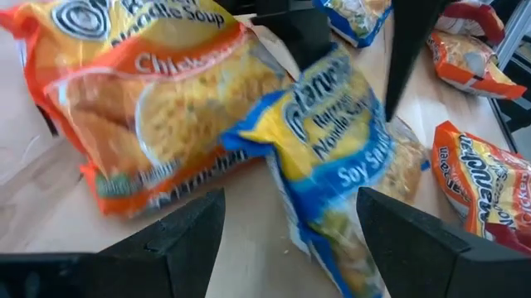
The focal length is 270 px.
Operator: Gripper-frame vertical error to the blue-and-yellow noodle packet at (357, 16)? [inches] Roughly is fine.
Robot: 4 up
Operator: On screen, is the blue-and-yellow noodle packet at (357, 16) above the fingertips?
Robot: yes
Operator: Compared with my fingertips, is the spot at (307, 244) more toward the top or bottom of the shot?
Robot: bottom
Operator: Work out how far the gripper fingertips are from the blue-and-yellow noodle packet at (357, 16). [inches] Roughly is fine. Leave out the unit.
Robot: 9
